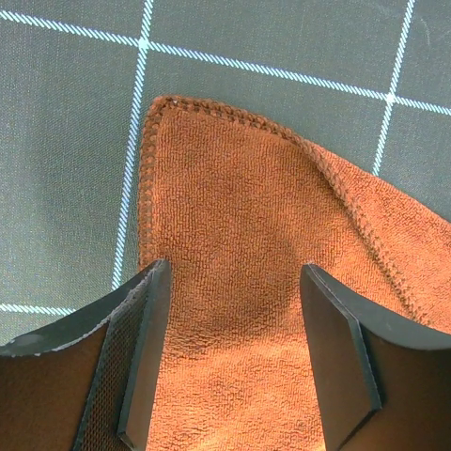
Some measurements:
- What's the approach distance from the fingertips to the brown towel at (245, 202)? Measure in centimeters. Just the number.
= 2.4
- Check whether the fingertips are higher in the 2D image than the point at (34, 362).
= yes
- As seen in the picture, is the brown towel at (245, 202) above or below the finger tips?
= above
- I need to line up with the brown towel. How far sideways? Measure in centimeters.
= 0.5 right
